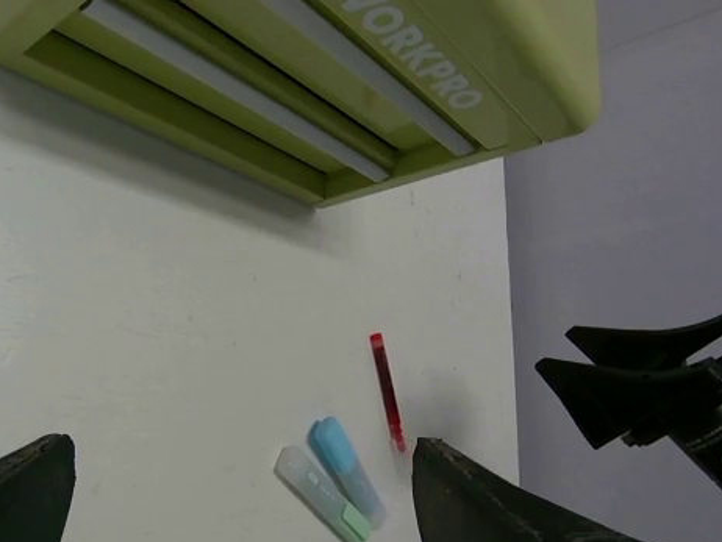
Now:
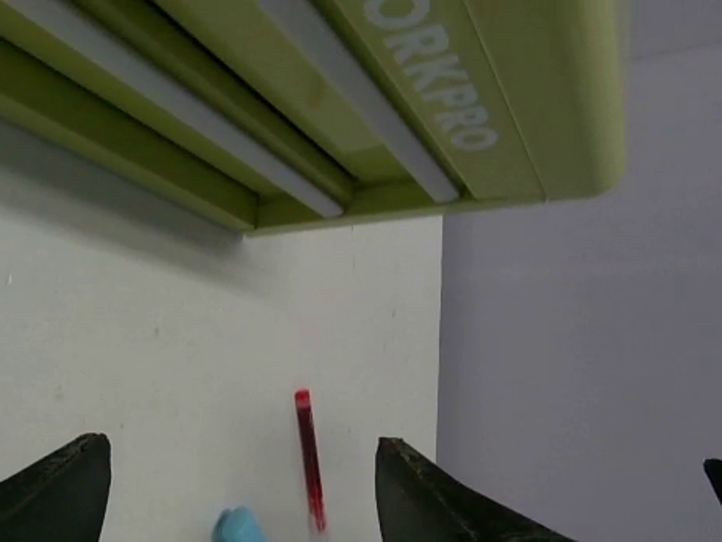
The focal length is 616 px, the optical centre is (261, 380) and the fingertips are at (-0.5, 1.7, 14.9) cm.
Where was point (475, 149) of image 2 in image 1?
[469, 106]
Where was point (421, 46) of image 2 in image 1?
[405, 40]
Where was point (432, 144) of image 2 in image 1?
[439, 109]
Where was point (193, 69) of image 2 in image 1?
[264, 80]
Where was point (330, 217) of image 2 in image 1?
[379, 181]
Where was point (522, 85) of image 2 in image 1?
[482, 55]
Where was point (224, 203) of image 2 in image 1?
[298, 181]
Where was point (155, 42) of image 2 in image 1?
[226, 55]
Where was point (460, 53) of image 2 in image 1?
[432, 41]
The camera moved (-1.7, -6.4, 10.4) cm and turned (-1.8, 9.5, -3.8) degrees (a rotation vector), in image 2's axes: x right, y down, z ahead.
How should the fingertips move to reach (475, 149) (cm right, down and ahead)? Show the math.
In image 1: (469, 106)
Lens distortion: small
With the camera's turn undone = (469, 106) rotated by (1.8, -9.5, 3.8) degrees = (380, 106)
Parallax in x = 380 − 475 = -95 px
Pixels from centre = 380 − 261 = 119 px
Depth = (focal length × move right − pixels from centre × move ahead) ÷ parallax = (616 × (-1.7) − 119 × 10.4) ÷ (-95) = (-1047.2 − 1237.6) ÷ (-95) = -2284.8 ÷ (-95) = 24.1 cm
Right of the camera ≈ 8.5 cm
Down from the camera ≈ -9.2 cm
Offset = (right, down, depth) − fingertips = (8.5, -9.2, 24.1) − (-0.5, 1.7, 14.9) = (9.0, -10.9, 9.2) cm
Between the fingers? no
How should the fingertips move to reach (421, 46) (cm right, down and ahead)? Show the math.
In image 1: (405, 40)
Lens distortion: small
With the camera's turn undone = (405, 40) rotated by (1.8, -9.5, 3.8) degrees = (324, 31)
Parallax in x = 324 − 421 = -97 px
Pixels from centre = 324 − 261 = 63 px
Depth = (focal length × move right − pixels from centre × move ahead) ÷ parallax = (616 × (-1.7) − 63 × 10.4) ÷ (-97) = (-1047.2 − 655.2) ÷ (-97) = -1702.4 ÷ (-97) = 17.6 cm
Right of the camera = (x − centre x) × depth ÷ focal length = (421 − 261) × 17.6 ÷ 616 = 4.6 cm
Down from the camera = (y − centre y) × depth ÷ focal length = (46 − 380) × 17.6 ÷ 616 = -9.5 cm
Offset = (right, down, depth) − fingertips = (4.6, -9.5, 17.6) − (-0.5, 1.7, 14.9) = (5.1, -11.2, 2.7) cm
Between the fingers? no
